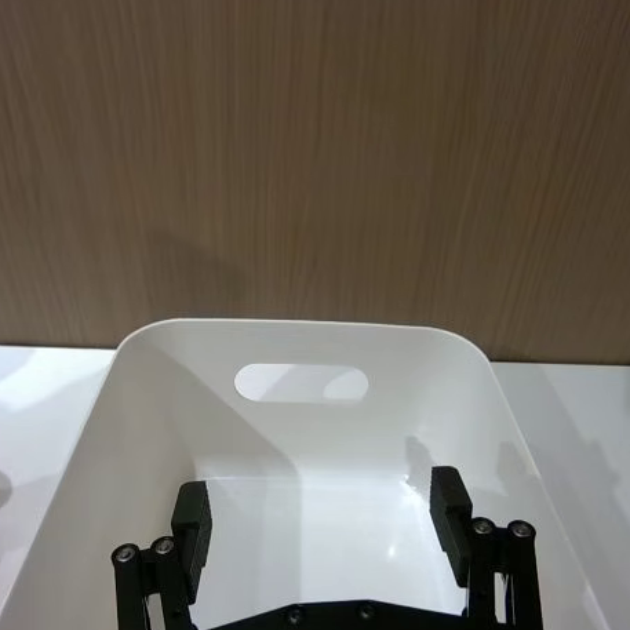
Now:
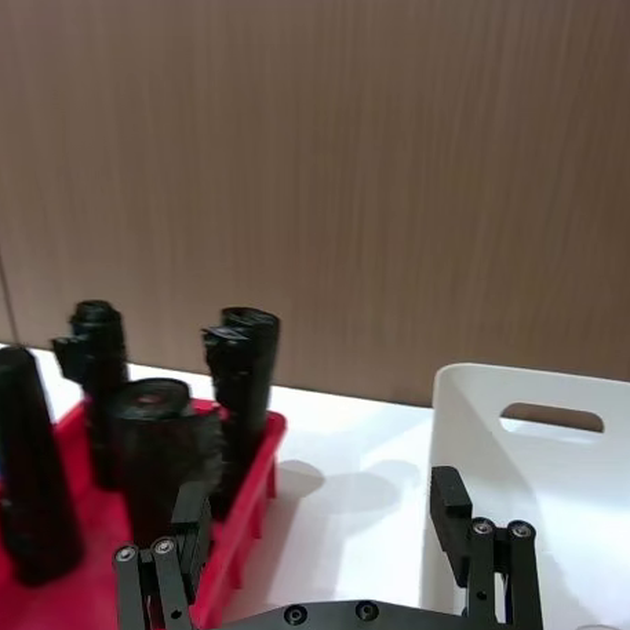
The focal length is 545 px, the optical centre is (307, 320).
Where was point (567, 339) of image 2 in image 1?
[340, 253]
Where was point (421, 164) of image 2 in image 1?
[92, 3]
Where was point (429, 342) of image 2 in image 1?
[168, 270]
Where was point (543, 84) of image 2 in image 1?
out of view
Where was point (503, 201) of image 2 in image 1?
[228, 63]
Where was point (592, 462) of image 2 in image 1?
[358, 424]
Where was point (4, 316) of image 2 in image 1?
out of view
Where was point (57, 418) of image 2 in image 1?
out of view
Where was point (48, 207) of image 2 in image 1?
out of view
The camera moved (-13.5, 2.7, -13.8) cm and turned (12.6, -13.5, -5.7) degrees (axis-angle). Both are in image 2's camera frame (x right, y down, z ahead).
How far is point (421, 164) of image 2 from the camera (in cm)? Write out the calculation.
In image 1: (92, 3)
Lens distortion: small
Corrected for the turn = (92, 3) rotated by (-12.6, 13.5, 5.7) degrees = (265, 149)
Shift in x = 265 - 421 = -156 px
Pixels from centre = 265 - 307 = -42 px
Depth = (focal length · move right - pixels from centre · move ahead) / shift = (545 · (-13.5) - (-42) · (-13.8)) / (-156) = (-7357.5 - 579.6) / (-156) = -7937.1 / (-156) = 50.9 cm
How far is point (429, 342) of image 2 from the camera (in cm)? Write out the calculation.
In image 1: (168, 270)
Lens distortion: small
Corrected for the turn = (168, 270) rotated by (-12.6, 13.5, 5.7) degrees = (299, 384)
Shift in x = 299 - 429 = -130 px
Pixels from centre = 299 - 307 = -8 px
Depth = (focal length · move right - pixels from centre · move ahead) / shift = (545 · (-13.5) - (-8) · (-13.8)) / (-130) = (-7357.5 - 110.4) / (-130) = -7467.9 / (-130) = 57.4 cm
